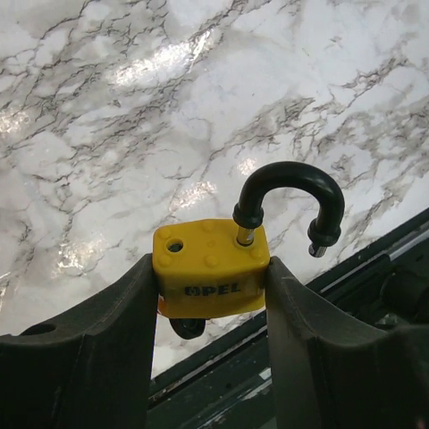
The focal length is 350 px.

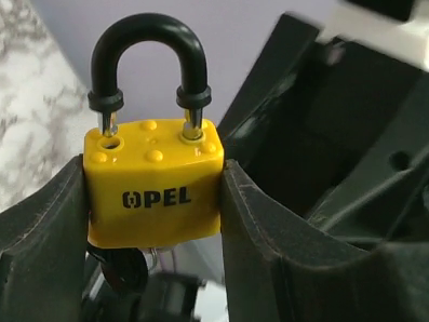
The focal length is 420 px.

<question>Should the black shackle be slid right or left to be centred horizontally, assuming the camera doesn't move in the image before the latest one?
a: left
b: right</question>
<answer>a</answer>
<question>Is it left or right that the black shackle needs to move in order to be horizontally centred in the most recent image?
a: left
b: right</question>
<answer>b</answer>
